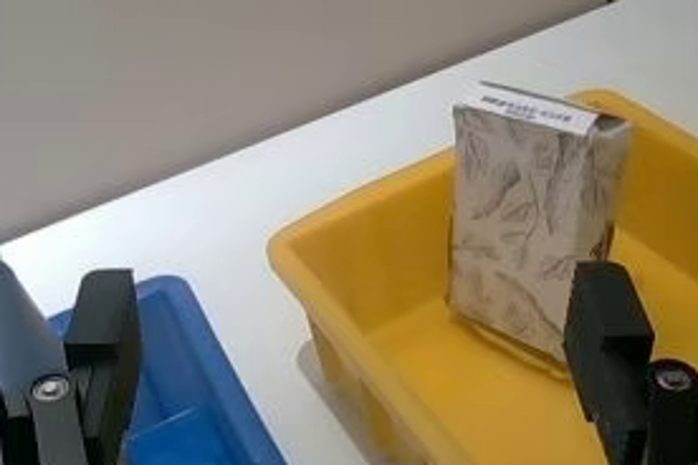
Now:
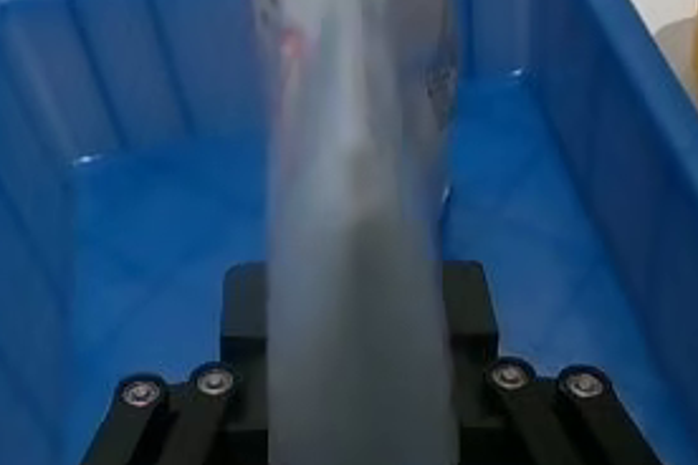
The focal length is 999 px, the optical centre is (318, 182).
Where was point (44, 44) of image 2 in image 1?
out of view
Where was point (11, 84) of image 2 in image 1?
out of view
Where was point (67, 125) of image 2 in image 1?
out of view
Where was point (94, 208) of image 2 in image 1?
out of view
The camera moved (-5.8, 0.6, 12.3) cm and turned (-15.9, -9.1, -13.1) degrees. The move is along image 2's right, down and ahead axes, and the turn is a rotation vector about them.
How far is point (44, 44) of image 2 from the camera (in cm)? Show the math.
Match in image 1: out of view, so can't triangulate
Depth by eye ~ 31.4 cm
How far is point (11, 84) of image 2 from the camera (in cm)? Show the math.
Match in image 1: out of view, so can't triangulate
Depth by eye ~ 30.3 cm
